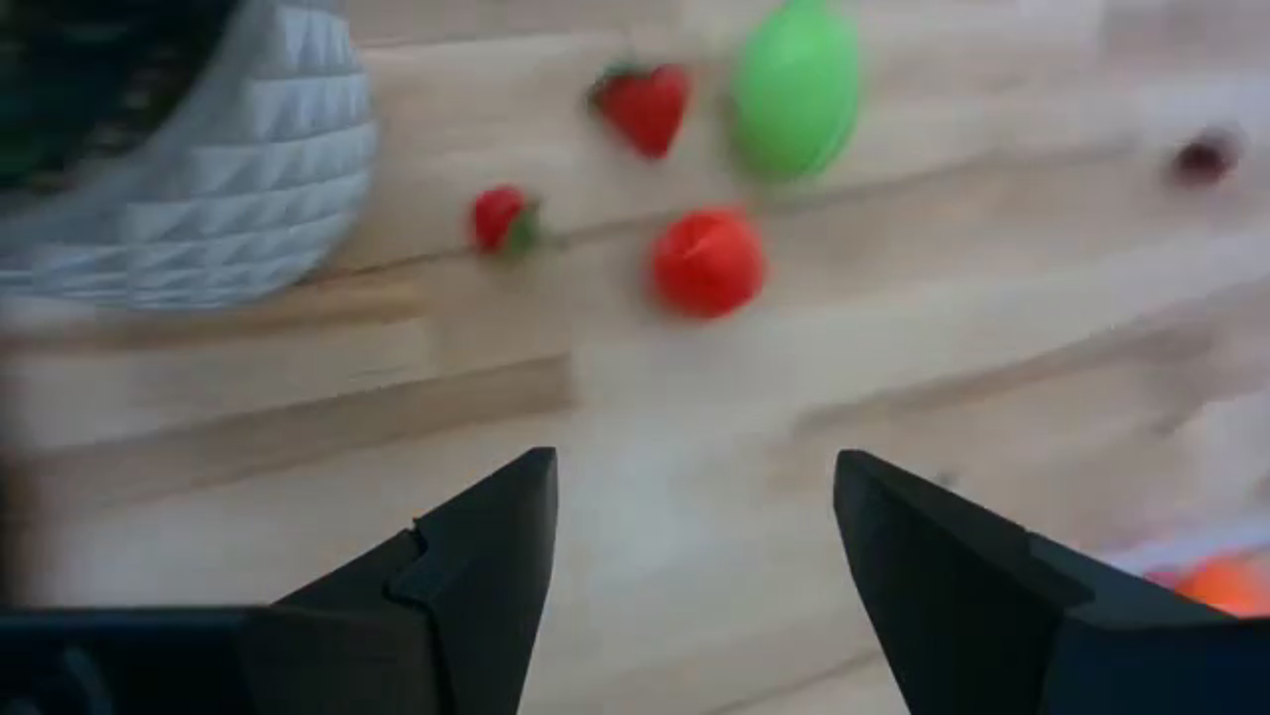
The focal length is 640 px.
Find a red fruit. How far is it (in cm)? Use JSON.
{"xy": [709, 263], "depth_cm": 23.7}
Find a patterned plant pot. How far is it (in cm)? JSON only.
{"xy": [181, 181], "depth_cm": 13.3}
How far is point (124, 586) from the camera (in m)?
0.23
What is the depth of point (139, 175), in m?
0.13
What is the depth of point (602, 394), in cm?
26.7
